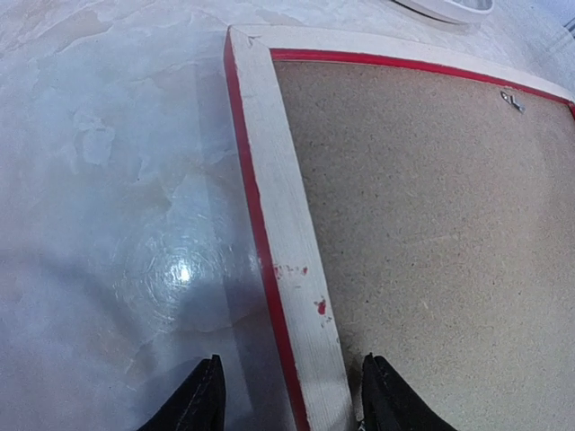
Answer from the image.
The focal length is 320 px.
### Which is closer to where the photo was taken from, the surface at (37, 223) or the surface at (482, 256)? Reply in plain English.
Comparing the surface at (37, 223) with the surface at (482, 256), the nearer to the camera is the surface at (37, 223).

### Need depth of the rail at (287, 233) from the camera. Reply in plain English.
The distance from the camera to the rail at (287, 233) is 9.7 cm.

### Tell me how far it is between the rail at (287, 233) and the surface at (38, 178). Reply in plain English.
The straight-line distance between the rail at (287, 233) and the surface at (38, 178) is 10.1 cm.

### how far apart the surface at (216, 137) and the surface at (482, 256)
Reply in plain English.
Straight-line distance, the surface at (216, 137) to the surface at (482, 256): 13.0 cm.

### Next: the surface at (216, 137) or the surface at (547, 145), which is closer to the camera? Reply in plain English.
Of the two, the surface at (216, 137) and the surface at (547, 145), the one nearest the camera is the surface at (216, 137).

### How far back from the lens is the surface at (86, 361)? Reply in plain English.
Along the camera's viewing axis, the surface at (86, 361) is 8.6 cm out.

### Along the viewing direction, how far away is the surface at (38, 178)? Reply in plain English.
The depth of the surface at (38, 178) is 9.8 cm.

